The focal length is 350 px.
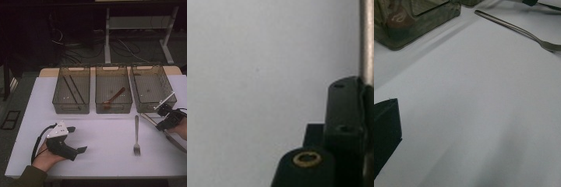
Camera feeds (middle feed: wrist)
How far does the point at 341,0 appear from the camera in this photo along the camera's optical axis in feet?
0.390

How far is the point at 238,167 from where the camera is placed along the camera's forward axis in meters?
0.130

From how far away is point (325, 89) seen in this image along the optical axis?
122 mm

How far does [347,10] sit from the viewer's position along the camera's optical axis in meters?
0.119

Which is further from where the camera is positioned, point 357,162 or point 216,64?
point 216,64

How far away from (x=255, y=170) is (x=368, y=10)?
2.87 inches

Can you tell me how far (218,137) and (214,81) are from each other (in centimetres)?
2.0

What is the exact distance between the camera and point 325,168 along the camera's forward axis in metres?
0.066

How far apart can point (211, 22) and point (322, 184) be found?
0.085 metres

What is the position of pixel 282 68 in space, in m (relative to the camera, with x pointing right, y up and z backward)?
(0.001, 0.009, -0.124)

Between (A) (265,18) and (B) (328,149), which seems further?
(A) (265,18)

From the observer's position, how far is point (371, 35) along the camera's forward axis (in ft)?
0.273

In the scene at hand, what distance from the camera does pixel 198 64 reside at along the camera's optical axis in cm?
13.1

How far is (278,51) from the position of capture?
4.90 inches

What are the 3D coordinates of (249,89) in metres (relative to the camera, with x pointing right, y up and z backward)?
(-0.010, 0.002, -0.127)

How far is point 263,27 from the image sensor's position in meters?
0.125

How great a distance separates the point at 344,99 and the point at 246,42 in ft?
0.179

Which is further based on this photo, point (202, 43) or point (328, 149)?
point (202, 43)

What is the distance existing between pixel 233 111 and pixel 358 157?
67mm

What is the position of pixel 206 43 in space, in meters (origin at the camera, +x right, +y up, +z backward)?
(-0.026, 0.018, -0.130)
